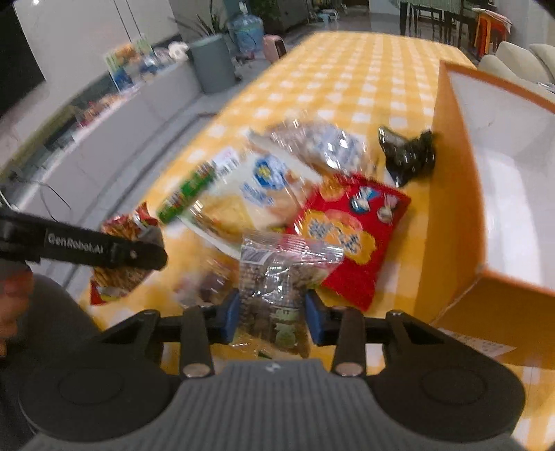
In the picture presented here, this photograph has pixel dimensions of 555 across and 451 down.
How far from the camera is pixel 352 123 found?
1.131 feet

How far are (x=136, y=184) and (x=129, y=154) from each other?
0.32 meters

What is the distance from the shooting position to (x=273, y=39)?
1.59m

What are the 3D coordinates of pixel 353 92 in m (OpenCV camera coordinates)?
(0.146, -0.255, 0.406)

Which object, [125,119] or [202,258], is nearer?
[202,258]

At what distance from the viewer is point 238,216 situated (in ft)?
0.74

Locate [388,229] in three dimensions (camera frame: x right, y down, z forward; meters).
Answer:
(0.098, -0.004, 0.207)

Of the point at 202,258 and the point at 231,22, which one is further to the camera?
the point at 231,22

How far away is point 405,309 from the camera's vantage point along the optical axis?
182 mm

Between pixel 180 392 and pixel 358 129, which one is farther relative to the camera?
pixel 358 129

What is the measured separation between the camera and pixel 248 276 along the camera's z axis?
0.13 meters

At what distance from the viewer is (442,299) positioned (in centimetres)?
11.7

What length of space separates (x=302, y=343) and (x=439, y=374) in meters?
0.08

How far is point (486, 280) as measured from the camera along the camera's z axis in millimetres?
78

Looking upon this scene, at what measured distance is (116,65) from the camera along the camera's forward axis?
1158mm

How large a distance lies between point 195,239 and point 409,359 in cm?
24.5

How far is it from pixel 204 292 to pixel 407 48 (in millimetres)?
873

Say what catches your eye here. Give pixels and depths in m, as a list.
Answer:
- red cracker bag (350, 236): 0.204 m
- orange box (451, 194): 0.149 m
- small dark crumpled packet (409, 156): 0.251 m
- yellow checked worktop (347, 69): 0.486 m
